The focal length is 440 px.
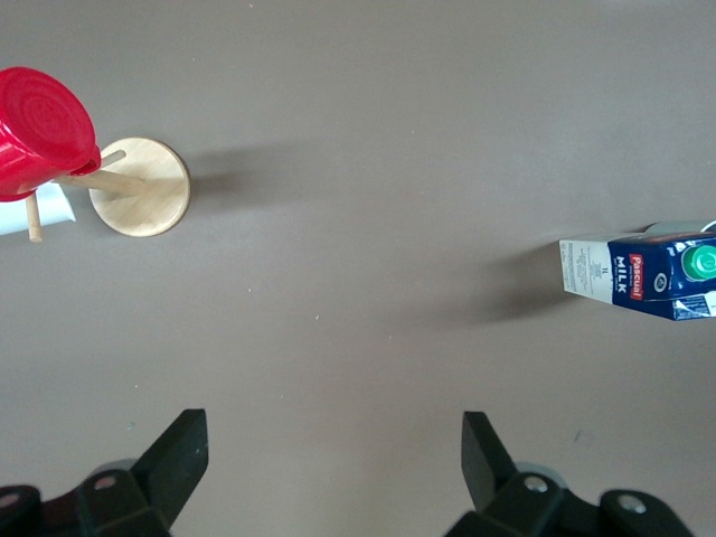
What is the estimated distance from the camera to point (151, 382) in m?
0.586

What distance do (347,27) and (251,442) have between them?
565mm

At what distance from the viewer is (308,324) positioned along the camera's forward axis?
23.00 inches

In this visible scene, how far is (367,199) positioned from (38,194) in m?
0.354

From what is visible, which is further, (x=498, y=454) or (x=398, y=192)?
(x=398, y=192)

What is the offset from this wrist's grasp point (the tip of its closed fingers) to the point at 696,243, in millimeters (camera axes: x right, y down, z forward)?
(313, -89, 224)

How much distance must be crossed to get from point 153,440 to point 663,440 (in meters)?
0.721

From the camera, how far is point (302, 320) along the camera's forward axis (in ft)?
1.914

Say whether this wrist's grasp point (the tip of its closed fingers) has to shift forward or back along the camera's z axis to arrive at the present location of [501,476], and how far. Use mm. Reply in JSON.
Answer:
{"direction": "back", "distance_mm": 51}

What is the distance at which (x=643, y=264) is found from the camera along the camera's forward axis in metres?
0.425

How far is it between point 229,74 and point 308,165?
0.150 m

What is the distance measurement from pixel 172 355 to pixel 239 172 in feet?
0.855

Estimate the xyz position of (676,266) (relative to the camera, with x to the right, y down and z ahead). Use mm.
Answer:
(285, -6, 390)

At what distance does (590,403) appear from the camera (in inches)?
23.91

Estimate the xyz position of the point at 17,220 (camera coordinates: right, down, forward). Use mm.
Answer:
(-317, -48, 396)

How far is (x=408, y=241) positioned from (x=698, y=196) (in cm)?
39.9

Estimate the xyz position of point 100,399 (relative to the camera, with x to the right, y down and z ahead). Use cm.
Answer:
(-35.7, 17.3, 58.7)

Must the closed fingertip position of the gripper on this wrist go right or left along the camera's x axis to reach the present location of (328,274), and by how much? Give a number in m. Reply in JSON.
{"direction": "left", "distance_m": 0.034}

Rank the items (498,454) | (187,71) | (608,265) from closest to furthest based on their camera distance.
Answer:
1. (498,454)
2. (608,265)
3. (187,71)

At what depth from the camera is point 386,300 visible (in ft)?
1.915

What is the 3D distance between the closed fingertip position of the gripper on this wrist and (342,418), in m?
0.457

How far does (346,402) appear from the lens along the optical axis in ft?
1.959

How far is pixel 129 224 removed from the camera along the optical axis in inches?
21.82

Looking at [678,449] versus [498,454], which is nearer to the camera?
[498,454]

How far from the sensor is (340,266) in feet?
1.895

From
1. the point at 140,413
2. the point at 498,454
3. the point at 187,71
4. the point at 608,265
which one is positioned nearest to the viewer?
the point at 498,454

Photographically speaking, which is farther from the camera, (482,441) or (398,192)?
(398,192)
